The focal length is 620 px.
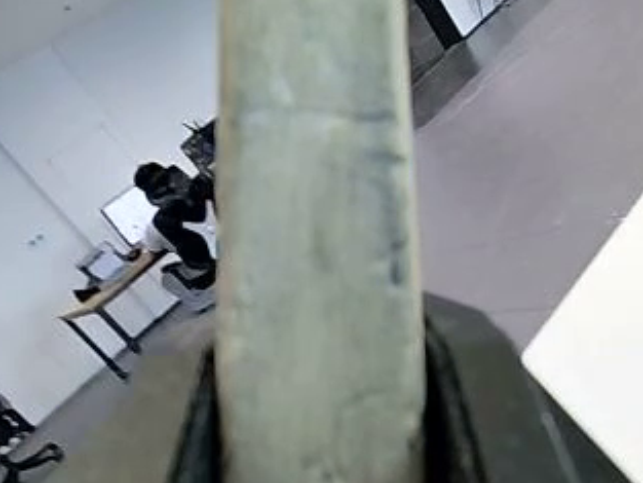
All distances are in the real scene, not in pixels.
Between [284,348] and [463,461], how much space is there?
0.072ft

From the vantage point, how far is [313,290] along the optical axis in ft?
0.227

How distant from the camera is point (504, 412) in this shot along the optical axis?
0.062 metres

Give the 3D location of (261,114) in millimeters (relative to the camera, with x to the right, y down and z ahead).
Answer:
(-7, -15, 74)

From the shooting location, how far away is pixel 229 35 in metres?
0.077

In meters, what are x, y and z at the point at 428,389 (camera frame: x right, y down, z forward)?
(0.012, 0.017, 0.070)

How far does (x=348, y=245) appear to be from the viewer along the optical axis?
0.231 ft

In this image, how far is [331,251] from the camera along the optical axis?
0.230 ft

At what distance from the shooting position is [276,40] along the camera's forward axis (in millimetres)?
77

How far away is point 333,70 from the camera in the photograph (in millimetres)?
75

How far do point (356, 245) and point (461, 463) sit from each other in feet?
0.084

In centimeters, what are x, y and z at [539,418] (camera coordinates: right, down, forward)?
(2.2, 1.8, 6.2)

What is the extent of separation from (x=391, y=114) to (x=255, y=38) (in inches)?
0.75

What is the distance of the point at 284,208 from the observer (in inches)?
2.80

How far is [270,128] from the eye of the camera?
0.073 metres

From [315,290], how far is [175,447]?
2.2 cm
